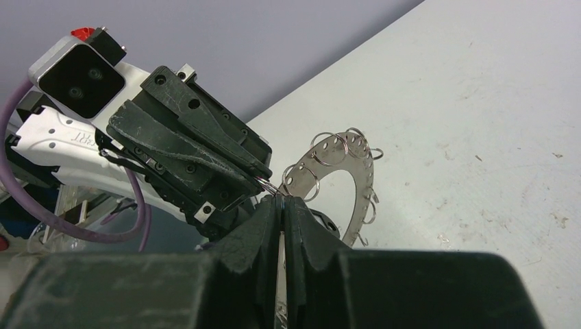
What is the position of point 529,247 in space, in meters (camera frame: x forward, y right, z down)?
(0.364, 0.299, 0.104)

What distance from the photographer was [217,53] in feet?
2.006

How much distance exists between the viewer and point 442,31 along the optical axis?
0.619 meters

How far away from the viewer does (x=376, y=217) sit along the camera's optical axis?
1.535ft

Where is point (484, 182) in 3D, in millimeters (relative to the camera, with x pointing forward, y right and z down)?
(427, 284, 27)

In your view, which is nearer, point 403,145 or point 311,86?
point 403,145

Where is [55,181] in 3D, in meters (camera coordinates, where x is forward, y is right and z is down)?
(0.420, -0.332, 0.026)

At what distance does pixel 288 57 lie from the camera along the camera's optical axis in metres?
0.680

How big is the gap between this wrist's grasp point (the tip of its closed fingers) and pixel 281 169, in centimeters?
45.5

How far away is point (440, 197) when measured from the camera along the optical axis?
0.442m

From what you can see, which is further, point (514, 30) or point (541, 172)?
point (514, 30)

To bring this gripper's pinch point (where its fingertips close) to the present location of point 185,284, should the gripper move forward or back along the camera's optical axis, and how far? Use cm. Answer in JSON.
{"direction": "back", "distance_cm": 11.6}

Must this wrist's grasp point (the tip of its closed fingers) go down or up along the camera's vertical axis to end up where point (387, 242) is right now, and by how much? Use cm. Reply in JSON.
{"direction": "down", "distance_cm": 9.8}

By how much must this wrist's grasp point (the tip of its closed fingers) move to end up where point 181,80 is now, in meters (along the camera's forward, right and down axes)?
(0.054, -0.070, -0.076)

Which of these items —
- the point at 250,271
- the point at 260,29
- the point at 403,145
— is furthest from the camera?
the point at 260,29

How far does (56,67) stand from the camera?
0.192 metres

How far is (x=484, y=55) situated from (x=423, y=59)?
0.345 ft

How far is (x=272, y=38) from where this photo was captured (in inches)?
24.96

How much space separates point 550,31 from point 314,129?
448mm

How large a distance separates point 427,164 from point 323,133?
212 mm

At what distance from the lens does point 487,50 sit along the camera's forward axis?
0.545m

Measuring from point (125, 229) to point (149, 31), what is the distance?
0.454 metres

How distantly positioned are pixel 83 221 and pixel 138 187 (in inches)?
23.26

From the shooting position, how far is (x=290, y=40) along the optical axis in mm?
655

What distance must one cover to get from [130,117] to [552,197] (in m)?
0.491

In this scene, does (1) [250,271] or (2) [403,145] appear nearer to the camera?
(1) [250,271]

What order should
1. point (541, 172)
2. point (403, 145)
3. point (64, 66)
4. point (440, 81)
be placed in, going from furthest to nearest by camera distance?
point (440, 81) → point (403, 145) → point (541, 172) → point (64, 66)
